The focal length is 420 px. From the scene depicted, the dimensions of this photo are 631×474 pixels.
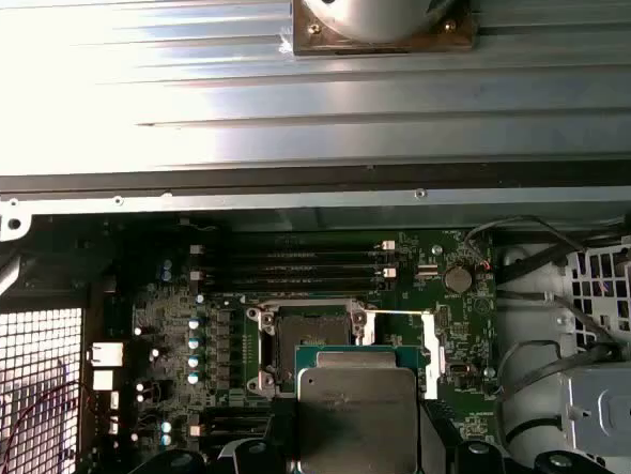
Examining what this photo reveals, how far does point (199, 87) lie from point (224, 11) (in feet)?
0.250

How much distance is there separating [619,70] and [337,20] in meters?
0.250

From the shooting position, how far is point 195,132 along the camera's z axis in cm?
37.4

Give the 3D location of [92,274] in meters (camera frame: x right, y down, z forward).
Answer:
(-0.151, 0.025, 0.289)

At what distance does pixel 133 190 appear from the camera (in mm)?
196

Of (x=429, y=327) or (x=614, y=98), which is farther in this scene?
(x=614, y=98)

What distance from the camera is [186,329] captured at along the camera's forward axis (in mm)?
336

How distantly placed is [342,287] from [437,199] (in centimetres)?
15.8

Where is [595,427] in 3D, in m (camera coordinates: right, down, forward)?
(0.160, 0.109, 0.235)

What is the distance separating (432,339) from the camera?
27.7 cm

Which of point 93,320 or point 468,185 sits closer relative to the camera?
point 468,185

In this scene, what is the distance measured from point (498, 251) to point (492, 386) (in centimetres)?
10.7

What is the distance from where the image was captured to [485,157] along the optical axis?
1.180ft

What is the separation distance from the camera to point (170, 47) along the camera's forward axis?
0.384 m

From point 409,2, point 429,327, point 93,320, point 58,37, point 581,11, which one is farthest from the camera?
point 58,37

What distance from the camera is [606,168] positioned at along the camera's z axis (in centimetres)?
18.4

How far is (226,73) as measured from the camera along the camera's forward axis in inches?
14.89
